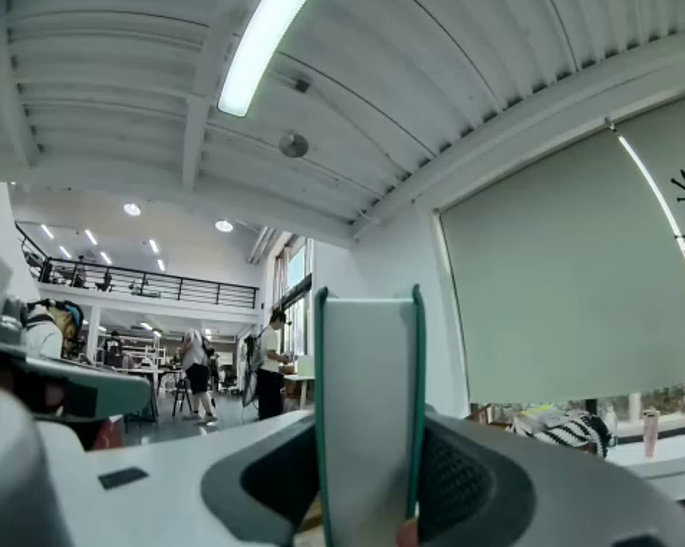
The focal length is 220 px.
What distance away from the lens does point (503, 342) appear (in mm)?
1300

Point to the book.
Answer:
[366, 444]

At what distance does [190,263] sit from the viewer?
6305mm

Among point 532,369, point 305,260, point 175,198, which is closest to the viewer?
point 532,369

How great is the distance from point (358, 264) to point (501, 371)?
1963mm

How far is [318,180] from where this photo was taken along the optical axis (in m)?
2.173

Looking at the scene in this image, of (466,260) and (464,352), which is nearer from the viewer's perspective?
(464,352)

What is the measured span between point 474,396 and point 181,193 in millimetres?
3127

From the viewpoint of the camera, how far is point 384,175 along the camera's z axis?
6.938ft

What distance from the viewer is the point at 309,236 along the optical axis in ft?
8.681

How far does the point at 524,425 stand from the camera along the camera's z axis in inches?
27.15

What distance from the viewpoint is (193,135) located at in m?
1.416

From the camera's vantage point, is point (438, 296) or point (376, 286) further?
point (376, 286)

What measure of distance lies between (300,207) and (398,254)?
1241mm

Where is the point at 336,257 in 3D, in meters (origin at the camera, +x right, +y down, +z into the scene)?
(-0.086, -0.237, 3.261)

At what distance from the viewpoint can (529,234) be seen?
1.297 meters

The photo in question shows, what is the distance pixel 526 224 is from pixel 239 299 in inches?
283.42

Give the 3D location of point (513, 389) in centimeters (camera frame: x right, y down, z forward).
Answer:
(122.0, 80.1, 113.3)
